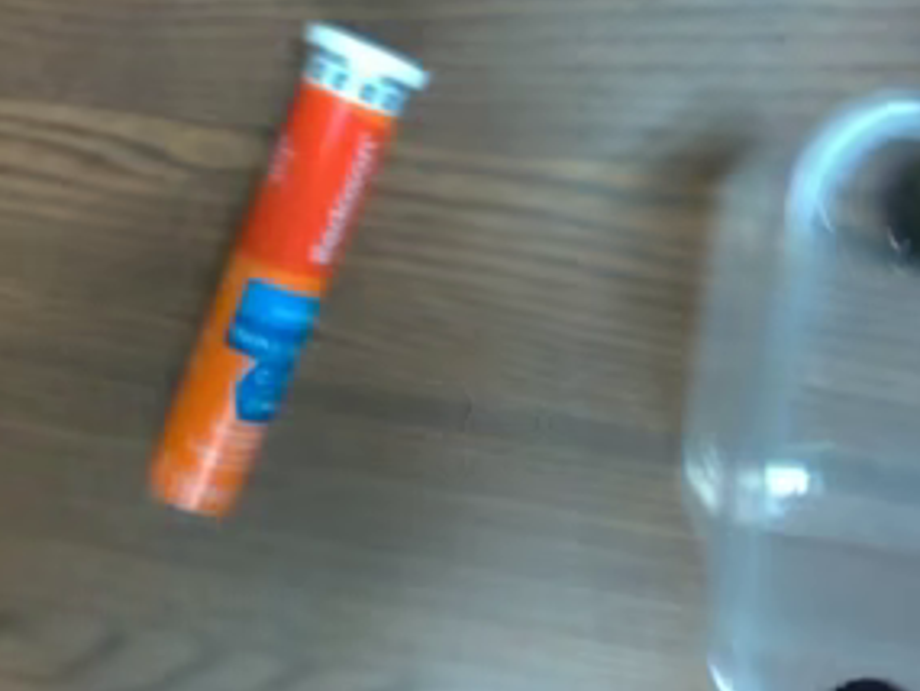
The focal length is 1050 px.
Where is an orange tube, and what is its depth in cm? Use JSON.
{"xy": [359, 82], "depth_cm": 26.3}
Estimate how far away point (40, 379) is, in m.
0.319
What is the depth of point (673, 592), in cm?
31.4
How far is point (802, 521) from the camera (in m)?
0.306
